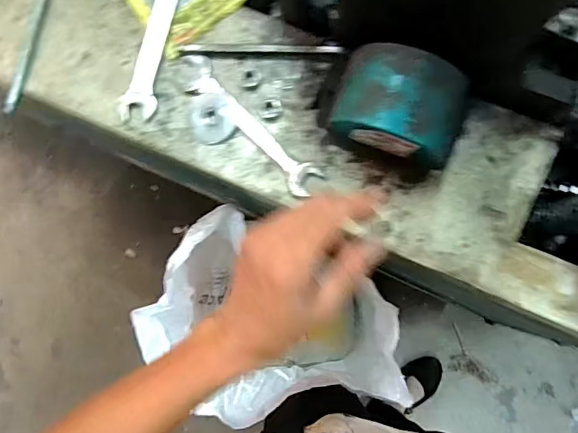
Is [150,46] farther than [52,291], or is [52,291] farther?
[52,291]

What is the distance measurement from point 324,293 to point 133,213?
1.20 m

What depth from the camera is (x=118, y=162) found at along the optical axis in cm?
139.1

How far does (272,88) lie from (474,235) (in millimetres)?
232

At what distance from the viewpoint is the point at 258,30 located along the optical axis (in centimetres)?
47.5

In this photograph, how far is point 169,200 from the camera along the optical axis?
4.700 feet

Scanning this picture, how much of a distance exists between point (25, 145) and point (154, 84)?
1174 millimetres

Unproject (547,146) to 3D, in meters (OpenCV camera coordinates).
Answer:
(0.231, -0.063, 0.443)

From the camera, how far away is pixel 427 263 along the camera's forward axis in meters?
0.44

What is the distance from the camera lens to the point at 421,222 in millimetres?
445

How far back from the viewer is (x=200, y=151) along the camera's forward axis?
47.0cm

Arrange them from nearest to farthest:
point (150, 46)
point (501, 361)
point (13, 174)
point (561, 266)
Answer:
point (561, 266) < point (150, 46) < point (501, 361) < point (13, 174)

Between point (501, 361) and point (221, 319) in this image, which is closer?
point (221, 319)

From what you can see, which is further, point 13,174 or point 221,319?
point 13,174

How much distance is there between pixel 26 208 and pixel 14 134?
227mm

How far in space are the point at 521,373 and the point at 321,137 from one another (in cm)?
115.9

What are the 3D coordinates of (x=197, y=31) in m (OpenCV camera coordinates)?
(-0.091, -0.182, 0.483)

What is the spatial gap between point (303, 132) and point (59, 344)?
1263 mm

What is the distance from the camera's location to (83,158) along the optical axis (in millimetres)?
1391

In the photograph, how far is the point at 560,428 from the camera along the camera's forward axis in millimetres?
1303

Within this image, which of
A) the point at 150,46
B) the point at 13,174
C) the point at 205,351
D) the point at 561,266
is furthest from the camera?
the point at 13,174

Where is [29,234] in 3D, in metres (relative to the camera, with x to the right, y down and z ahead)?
(-0.778, 0.054, 1.434)

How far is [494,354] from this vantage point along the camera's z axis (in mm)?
1325
